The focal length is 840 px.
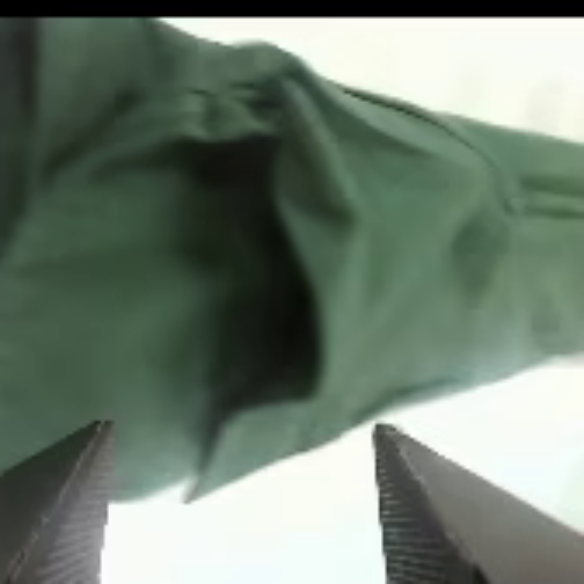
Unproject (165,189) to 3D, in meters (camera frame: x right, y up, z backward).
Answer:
(-0.041, 0.033, -0.270)

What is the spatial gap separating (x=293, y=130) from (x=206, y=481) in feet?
0.442

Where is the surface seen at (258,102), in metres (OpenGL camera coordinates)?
(-0.011, 0.065, -0.288)

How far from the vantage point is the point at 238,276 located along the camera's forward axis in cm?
29.5

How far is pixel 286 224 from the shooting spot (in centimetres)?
30.1

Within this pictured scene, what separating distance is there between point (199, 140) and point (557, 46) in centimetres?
22.9

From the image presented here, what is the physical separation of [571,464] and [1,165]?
48.9 centimetres

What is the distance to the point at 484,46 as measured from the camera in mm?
375

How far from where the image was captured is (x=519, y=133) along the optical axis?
412 millimetres

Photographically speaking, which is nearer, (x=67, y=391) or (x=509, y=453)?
(x=67, y=391)

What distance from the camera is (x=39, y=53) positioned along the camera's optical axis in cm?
22.7

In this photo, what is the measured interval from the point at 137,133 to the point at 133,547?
5.95 inches

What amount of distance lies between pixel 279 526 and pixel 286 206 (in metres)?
0.150

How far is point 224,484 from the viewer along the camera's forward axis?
32.7 centimetres

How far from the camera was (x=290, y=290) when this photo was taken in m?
0.311

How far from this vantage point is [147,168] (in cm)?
26.2

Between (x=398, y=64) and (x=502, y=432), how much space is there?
10.11 inches

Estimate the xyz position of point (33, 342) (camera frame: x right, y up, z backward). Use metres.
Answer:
(-0.078, -0.015, -0.249)

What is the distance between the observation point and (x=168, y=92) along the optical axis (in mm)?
259

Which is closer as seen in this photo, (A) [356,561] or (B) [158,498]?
(B) [158,498]

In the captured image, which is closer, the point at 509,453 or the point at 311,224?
the point at 311,224
